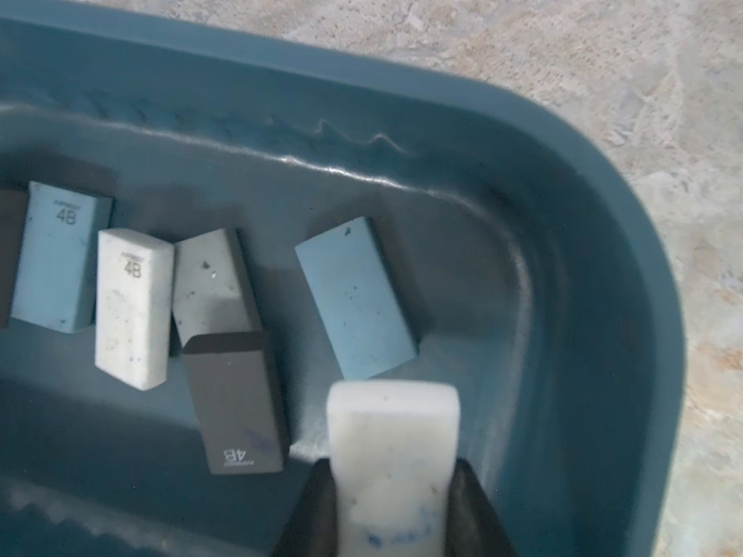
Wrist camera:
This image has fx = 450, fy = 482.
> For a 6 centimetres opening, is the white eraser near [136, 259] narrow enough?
Yes
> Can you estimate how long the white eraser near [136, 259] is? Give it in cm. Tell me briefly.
It measures roughly 4.6 centimetres.
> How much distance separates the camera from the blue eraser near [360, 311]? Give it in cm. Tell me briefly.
The camera is 13.8 centimetres from the blue eraser near [360, 311].
